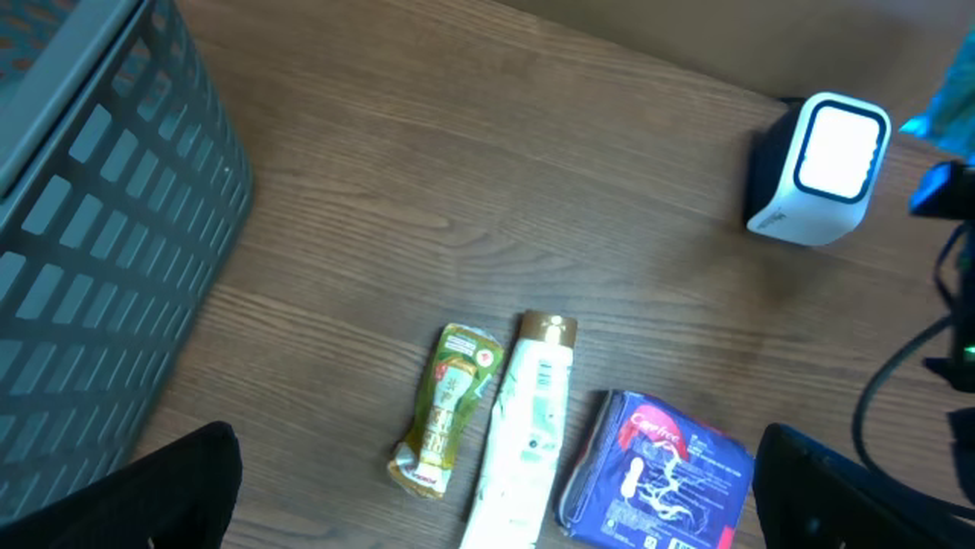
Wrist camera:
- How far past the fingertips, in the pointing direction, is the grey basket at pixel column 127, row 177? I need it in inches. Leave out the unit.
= 7.1
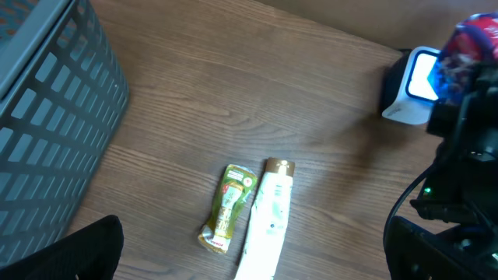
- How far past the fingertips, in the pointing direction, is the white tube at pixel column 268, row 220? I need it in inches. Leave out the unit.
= 9.4
